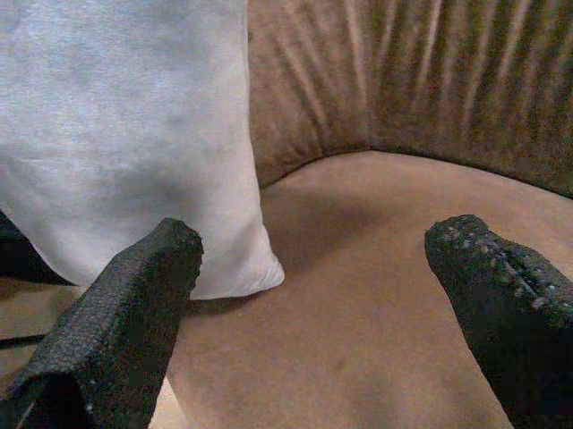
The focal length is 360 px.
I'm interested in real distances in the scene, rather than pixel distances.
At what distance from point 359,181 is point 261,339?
0.28 m

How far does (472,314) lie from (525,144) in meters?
0.51

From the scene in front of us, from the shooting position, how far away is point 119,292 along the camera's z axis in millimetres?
66

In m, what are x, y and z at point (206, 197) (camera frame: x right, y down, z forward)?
(-0.062, -0.010, 0.270)

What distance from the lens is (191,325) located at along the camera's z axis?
0.42m

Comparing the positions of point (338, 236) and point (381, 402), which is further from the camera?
point (338, 236)

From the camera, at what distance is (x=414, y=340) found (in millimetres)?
362

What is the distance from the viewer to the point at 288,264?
44.3 cm

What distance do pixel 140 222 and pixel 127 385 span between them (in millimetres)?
201

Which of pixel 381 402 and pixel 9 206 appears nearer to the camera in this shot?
pixel 9 206

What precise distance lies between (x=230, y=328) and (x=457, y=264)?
0.36 metres

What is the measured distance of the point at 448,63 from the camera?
48.1 centimetres

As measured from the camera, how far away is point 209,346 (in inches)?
15.81

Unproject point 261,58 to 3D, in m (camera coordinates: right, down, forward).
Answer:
(-0.036, -0.202, 0.475)

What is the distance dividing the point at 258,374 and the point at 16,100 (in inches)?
12.24

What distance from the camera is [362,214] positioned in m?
0.49

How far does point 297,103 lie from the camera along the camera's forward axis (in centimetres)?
52.4

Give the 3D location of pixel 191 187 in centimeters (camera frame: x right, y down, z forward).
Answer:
(-6.9, -1.7, 25.3)

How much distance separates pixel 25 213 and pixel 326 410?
303 millimetres

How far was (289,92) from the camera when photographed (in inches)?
20.15

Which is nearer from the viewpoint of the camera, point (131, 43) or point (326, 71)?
point (131, 43)

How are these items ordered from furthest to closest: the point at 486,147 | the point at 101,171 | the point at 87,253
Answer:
the point at 486,147, the point at 87,253, the point at 101,171

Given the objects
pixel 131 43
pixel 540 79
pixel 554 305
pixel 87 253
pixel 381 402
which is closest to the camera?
pixel 554 305
